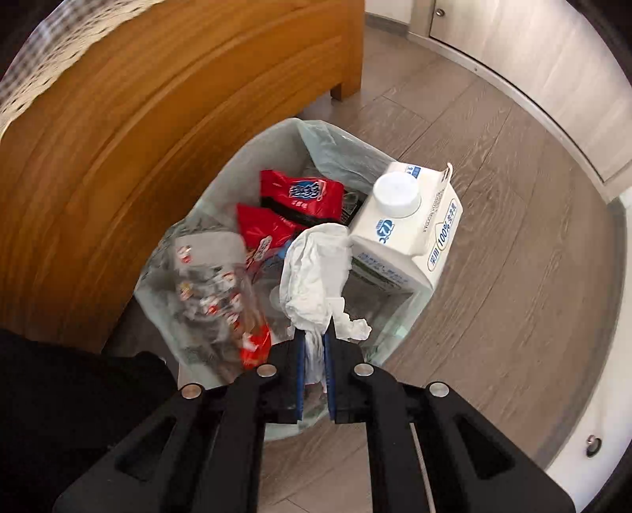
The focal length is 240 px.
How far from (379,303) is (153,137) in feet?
1.004

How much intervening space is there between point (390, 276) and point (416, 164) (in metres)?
0.337

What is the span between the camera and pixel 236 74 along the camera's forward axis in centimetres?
23.2

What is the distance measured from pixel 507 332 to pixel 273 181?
0.447m

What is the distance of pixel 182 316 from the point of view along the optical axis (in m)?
0.197

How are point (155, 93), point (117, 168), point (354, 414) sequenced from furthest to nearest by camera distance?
point (117, 168), point (155, 93), point (354, 414)

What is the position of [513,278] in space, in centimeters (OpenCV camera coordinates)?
(36.9, 3.0, 33.9)

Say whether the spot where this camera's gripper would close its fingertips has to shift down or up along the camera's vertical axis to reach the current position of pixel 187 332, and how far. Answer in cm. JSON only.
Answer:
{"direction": "down", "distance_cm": 2.7}

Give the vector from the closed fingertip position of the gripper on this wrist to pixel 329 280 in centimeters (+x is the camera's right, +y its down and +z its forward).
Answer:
(0.7, -2.6, 0.8)

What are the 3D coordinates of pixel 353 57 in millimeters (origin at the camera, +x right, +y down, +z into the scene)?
(79, -413, 357)

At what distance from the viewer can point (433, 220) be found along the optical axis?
0.451ft

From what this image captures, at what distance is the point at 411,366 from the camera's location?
331mm

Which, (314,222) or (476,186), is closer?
(314,222)

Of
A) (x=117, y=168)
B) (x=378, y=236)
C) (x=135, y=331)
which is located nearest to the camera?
(x=378, y=236)

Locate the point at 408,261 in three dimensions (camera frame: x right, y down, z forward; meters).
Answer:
(0.056, 0.000, 0.139)

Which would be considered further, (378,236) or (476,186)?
(476,186)

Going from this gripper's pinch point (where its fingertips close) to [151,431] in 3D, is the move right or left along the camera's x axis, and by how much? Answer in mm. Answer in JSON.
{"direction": "left", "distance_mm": 45}

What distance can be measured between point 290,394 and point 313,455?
1.201ft

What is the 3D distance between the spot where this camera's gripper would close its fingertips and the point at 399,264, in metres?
0.065

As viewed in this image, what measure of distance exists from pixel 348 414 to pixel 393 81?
680 millimetres

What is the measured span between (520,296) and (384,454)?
0.469m

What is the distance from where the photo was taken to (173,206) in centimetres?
31.7

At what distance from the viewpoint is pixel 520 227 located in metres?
0.357

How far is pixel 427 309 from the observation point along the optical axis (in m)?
0.349

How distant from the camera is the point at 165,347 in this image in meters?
0.369

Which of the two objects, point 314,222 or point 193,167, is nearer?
point 314,222

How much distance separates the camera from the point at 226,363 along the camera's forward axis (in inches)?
8.02
